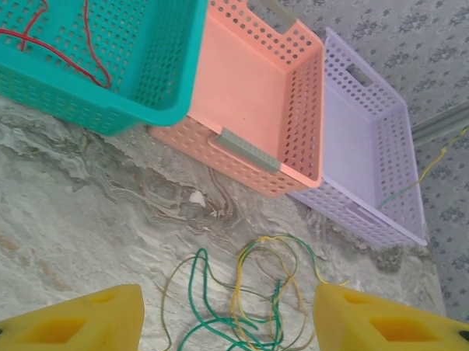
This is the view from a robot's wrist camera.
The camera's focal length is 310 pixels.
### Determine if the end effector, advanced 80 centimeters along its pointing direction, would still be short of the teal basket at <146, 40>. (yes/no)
No.

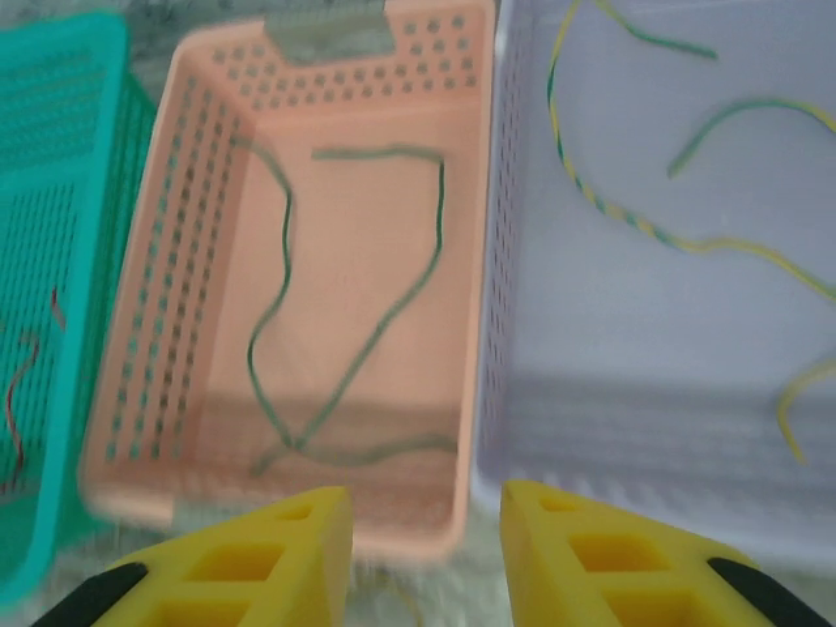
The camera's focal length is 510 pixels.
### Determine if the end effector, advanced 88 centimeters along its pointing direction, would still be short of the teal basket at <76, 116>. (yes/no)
No.

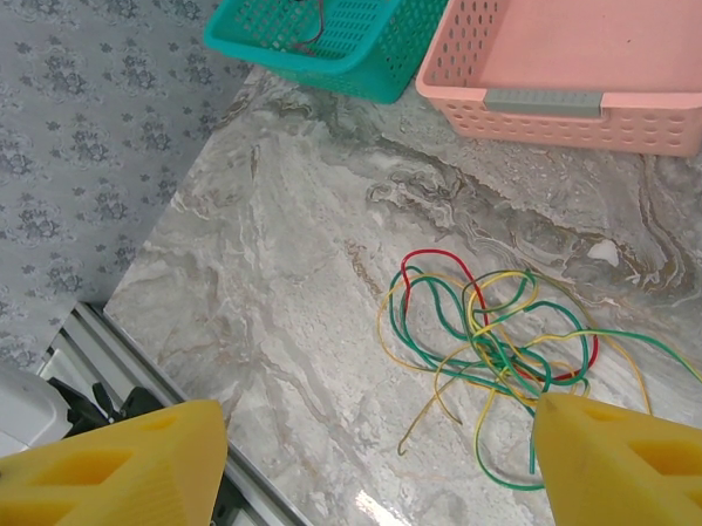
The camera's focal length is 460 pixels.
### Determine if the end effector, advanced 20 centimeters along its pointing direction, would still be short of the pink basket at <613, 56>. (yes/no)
Yes.

